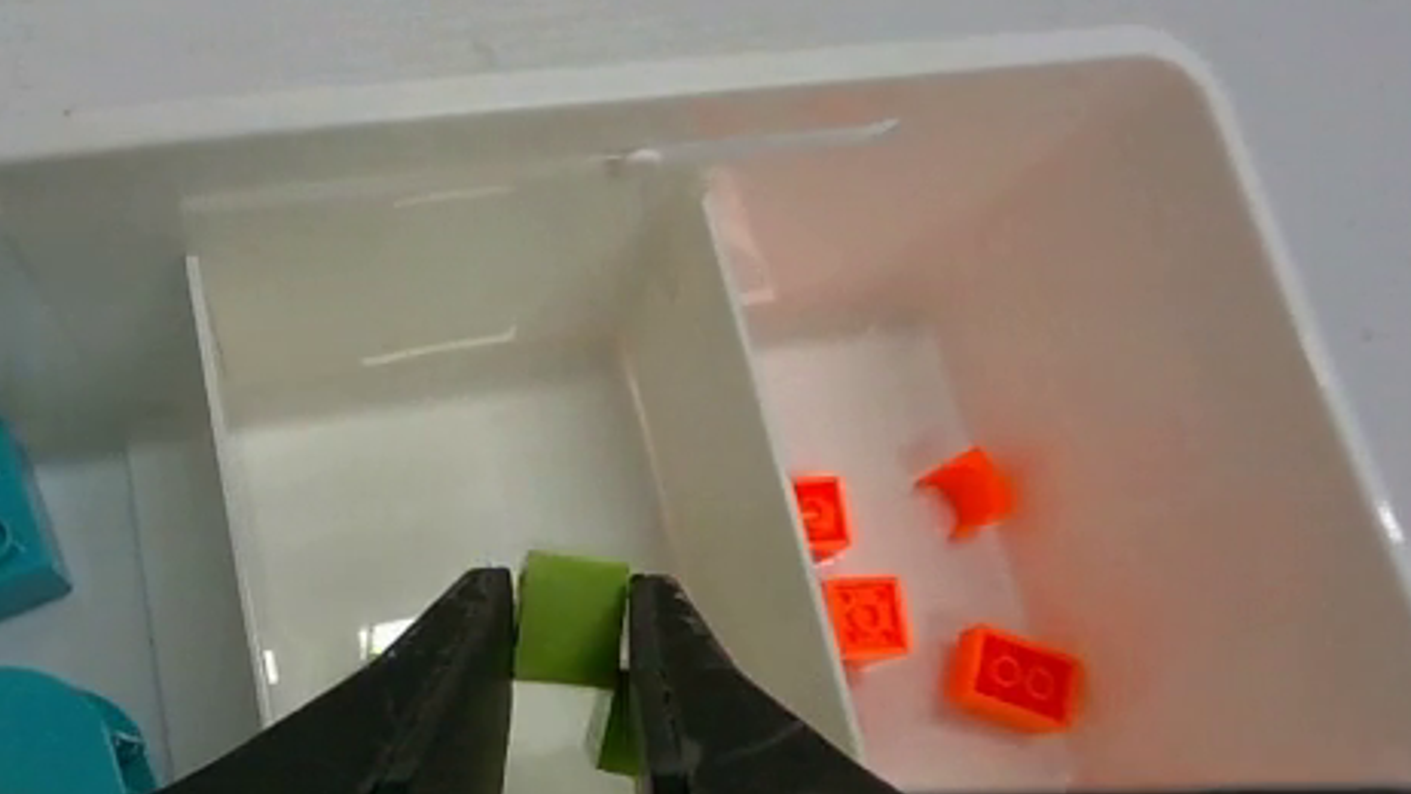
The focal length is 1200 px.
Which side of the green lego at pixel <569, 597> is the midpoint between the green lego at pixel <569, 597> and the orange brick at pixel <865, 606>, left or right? right
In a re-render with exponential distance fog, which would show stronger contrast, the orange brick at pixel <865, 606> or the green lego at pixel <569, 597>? the green lego
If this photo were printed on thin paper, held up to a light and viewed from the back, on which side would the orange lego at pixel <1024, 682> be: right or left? left
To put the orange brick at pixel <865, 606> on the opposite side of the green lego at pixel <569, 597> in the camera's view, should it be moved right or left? left
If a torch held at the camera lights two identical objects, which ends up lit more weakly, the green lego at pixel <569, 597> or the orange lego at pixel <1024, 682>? the orange lego
